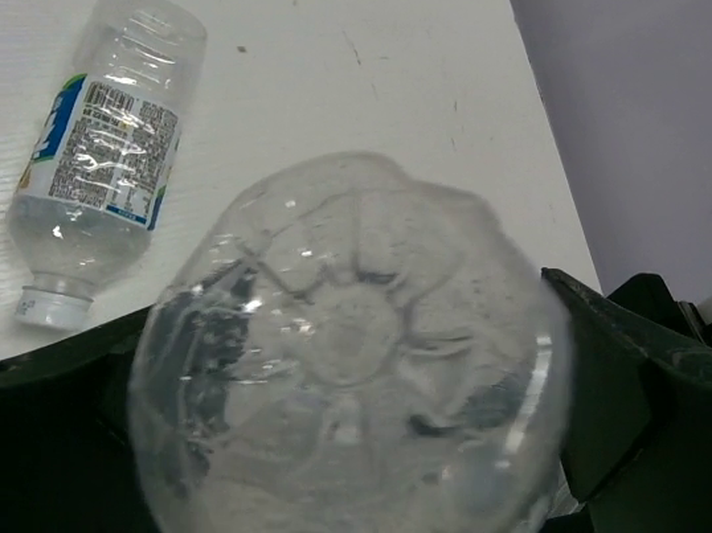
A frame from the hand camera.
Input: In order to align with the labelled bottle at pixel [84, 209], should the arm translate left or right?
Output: Left, no doubt.
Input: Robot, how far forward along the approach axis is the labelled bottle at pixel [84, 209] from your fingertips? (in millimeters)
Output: Approximately 84 mm.
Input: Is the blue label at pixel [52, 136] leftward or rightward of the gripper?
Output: Left, judging by the image.
